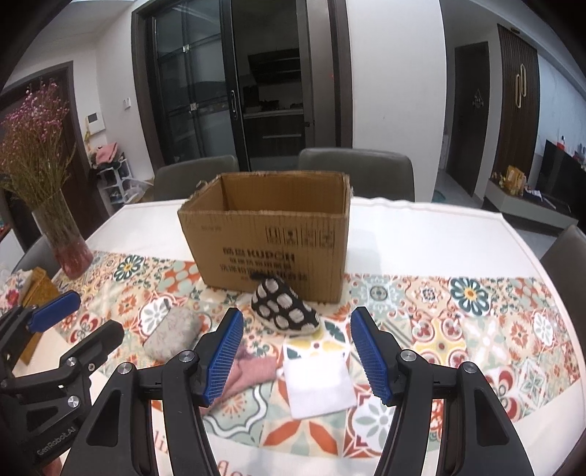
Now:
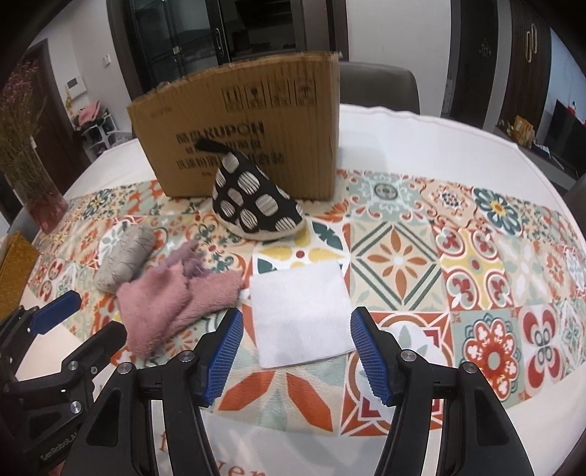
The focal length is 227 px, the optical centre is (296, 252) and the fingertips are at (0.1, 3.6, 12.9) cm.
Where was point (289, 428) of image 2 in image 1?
[311, 454]
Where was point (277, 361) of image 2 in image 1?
[302, 414]
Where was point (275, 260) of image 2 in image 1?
[299, 349]
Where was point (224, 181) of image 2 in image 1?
[265, 295]
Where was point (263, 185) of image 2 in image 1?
[294, 302]
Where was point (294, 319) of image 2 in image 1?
[313, 389]
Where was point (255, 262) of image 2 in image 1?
[285, 350]
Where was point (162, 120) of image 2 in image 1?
[212, 234]
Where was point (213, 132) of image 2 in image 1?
[255, 253]
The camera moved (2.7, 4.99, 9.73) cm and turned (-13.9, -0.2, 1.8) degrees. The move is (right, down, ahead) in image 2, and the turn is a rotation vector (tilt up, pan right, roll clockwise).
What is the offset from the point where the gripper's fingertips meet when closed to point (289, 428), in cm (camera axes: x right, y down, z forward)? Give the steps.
In image 1: (311, 454)
Lens distortion: too large to triangulate
Depth ≈ 12.0 cm
Right of the camera ≈ -0.4 cm
Down from the camera ≈ 12.0 cm
Offset = (right, down, depth) - fingertips = (-0.4, 12.0, 12.0) - (0.1, 3.6, 12.9) = (-0.5, 8.4, -0.9) cm
Between the fingers? no
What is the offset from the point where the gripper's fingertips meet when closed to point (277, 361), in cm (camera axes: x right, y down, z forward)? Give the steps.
In image 1: (302, 414)
Lens distortion: too large to triangulate
Depth ≈ 14.7 cm
Right of the camera ≈ -1.3 cm
Down from the camera ≈ 7.8 cm
Offset = (right, down, depth) - fingertips = (-1.3, 7.8, 14.7) - (0.1, 3.6, 12.9) = (-1.4, 4.2, 1.8) cm
Between the fingers? no
